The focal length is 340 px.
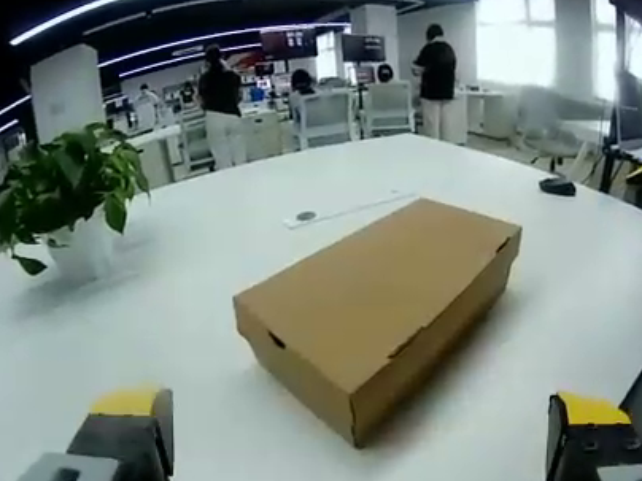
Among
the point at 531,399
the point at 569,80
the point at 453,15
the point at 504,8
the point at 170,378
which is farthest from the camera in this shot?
the point at 453,15

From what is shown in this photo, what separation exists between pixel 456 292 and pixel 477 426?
12.3 centimetres

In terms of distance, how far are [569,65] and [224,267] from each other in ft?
15.906

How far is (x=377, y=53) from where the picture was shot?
10.895ft

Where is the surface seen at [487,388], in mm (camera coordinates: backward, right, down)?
(-269, 155, 143)

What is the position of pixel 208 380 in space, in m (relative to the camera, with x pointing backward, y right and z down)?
(-0.328, -0.125, 0.150)

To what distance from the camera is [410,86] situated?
3090 millimetres

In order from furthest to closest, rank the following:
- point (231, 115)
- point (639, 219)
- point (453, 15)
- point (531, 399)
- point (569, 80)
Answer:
point (453, 15), point (569, 80), point (231, 115), point (639, 219), point (531, 399)

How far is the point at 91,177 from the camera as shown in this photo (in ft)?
1.567

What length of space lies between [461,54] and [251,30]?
150.79 inches

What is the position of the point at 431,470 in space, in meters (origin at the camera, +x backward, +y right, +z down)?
(-0.210, 0.082, 0.185)

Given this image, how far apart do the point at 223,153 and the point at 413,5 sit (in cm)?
488.8

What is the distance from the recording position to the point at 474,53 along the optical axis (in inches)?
171.97

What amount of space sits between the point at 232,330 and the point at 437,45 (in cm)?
345.1

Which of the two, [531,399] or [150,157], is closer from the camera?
[531,399]

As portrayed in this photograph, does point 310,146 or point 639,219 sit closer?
point 639,219

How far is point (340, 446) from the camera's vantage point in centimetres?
24.5

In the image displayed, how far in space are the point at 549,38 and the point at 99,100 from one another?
23.035 feet

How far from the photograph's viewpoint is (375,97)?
3.091 metres

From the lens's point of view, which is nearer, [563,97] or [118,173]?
[118,173]

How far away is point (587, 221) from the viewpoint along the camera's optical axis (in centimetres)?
52.0

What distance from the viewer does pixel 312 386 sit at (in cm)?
24.3

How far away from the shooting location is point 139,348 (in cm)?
37.9
